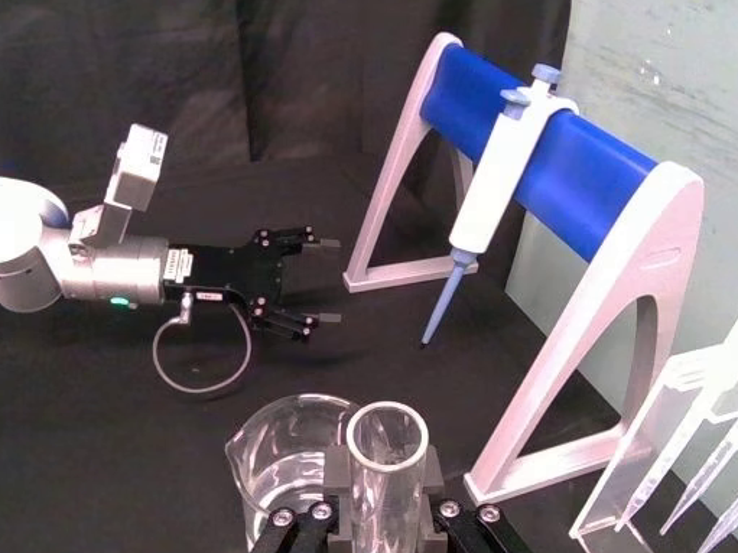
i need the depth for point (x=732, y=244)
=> 0.696 metres.
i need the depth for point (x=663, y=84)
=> 0.742 metres.
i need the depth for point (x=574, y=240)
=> 0.373 metres.
